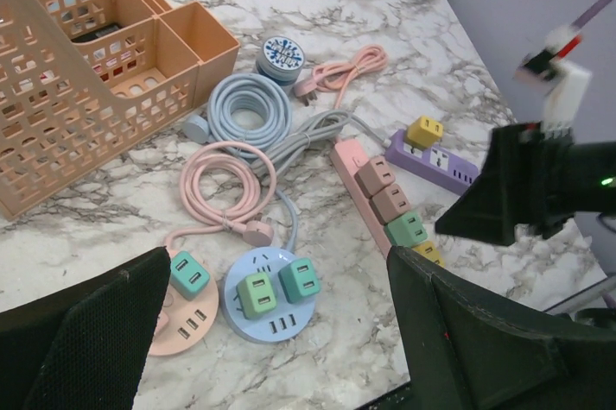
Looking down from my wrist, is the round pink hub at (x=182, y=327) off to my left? Yes.
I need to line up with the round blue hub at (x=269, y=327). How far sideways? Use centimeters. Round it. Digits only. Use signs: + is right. -2
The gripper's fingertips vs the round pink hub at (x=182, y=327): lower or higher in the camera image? Higher.
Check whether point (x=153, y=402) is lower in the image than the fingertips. Yes.
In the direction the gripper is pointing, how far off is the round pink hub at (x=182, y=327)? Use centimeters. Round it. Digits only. 7
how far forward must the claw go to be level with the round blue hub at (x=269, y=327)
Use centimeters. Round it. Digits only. 8
